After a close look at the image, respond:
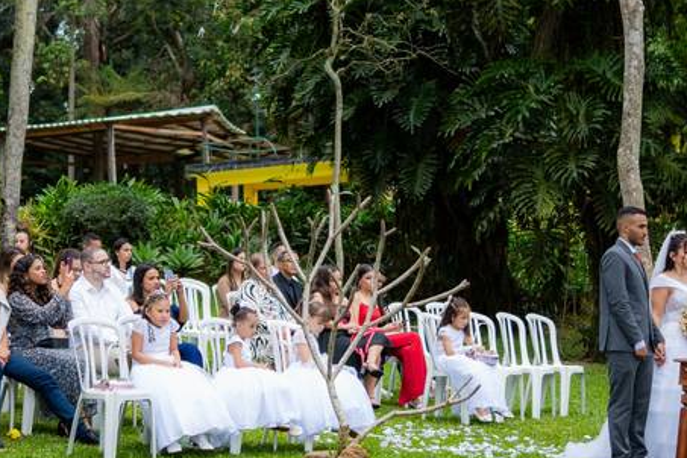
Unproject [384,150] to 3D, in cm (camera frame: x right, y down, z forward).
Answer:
(60, -115, 1793)

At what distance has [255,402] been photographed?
9.20 metres

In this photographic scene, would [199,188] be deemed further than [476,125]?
Yes

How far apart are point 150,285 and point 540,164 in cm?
731

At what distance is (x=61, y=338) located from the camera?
9.91 meters

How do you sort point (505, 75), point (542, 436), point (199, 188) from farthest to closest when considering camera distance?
point (199, 188), point (505, 75), point (542, 436)

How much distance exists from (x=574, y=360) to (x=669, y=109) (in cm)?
393

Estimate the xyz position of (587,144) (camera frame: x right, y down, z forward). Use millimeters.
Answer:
(3173, -1095, 15839)

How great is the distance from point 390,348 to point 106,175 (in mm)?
17371

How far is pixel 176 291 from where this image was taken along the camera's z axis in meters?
12.7

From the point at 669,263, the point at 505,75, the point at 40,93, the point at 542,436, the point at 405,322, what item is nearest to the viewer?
the point at 669,263

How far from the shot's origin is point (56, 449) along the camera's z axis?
8913 mm

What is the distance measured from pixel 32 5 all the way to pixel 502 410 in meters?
7.49

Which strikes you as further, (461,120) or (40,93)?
(40,93)

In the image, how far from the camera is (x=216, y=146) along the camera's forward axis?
29812mm

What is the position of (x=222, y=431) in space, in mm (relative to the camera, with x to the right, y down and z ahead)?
(-906, 1512, 9170)

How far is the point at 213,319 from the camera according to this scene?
11.5 metres

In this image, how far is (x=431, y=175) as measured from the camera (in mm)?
17606

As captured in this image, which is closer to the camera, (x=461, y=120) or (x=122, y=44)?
(x=461, y=120)

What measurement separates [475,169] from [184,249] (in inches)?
235

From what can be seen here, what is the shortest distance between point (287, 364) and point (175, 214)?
464 inches

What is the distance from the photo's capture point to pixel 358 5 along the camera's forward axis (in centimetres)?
1778

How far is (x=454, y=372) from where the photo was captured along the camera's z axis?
38.1ft
